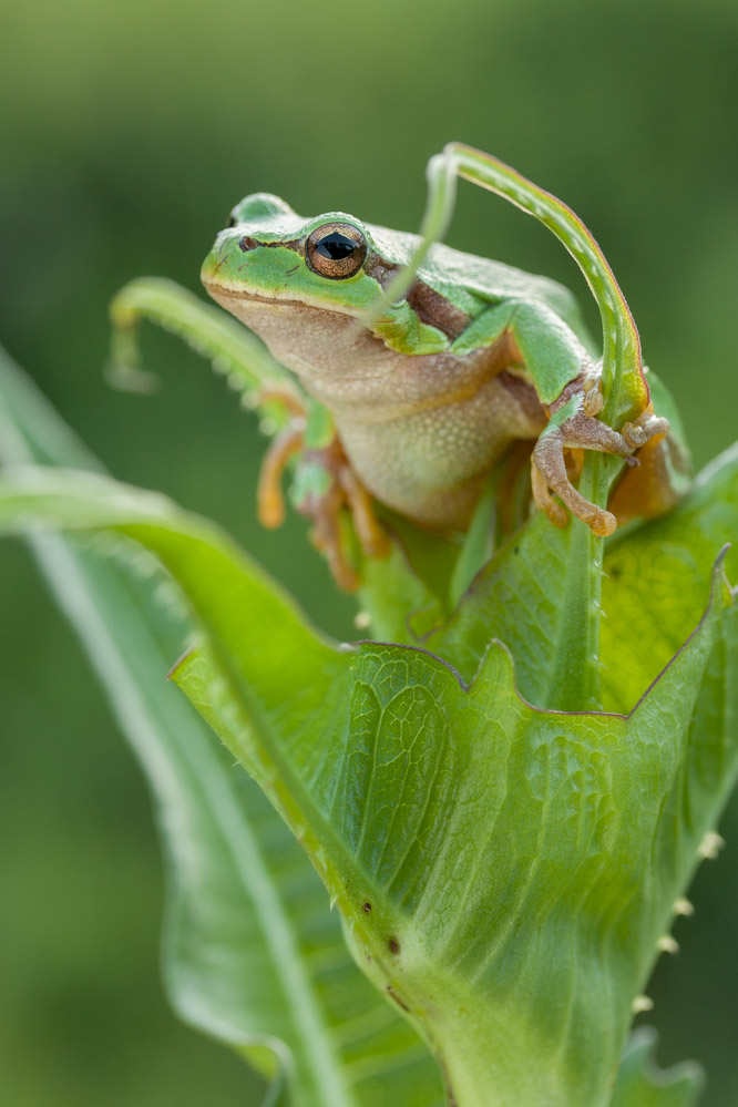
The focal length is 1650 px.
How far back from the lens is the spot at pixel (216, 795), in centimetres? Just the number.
14.1
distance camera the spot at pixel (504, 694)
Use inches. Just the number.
4.0
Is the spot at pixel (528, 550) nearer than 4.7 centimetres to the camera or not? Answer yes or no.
No.
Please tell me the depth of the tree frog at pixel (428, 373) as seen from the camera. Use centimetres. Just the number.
12.1
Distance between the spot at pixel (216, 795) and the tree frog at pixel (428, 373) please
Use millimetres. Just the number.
43
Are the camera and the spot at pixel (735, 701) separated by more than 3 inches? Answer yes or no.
Yes.
